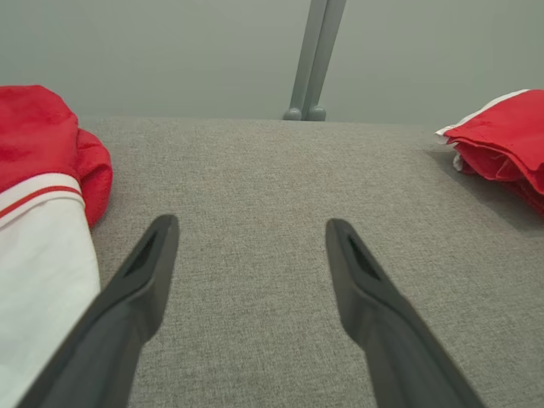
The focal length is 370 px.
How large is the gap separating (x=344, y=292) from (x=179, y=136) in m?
0.303

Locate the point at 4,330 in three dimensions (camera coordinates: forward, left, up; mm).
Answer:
(156, 123, -58)

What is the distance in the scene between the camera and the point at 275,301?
218mm

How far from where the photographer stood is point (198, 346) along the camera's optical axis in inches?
7.44

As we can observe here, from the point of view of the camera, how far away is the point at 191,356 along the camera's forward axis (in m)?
0.184

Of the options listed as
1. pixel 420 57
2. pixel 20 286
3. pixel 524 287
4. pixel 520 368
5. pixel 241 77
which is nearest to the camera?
pixel 20 286

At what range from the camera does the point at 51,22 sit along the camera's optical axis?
21.58 inches

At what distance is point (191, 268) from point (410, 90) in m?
0.736

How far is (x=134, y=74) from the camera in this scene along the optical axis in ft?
2.065

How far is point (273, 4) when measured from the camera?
2.052ft

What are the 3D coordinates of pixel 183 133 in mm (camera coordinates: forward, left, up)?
(364, 88, 71)

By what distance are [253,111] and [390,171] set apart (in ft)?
1.399

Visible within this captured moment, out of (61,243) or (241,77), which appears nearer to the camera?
(61,243)

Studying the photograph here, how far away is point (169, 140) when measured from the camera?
34.4cm

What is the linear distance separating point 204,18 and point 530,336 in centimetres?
60.3

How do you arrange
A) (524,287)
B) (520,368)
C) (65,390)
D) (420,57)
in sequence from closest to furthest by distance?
(65,390), (520,368), (524,287), (420,57)

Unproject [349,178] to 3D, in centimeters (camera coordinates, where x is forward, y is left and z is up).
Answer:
(33.6, -6.9, 2.2)

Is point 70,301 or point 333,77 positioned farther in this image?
point 333,77

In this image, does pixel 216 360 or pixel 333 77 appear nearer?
pixel 216 360

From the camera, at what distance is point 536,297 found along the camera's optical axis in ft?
0.856

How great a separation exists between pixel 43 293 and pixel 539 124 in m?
0.410

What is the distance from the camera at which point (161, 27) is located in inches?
23.51

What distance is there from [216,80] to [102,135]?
14.94 inches
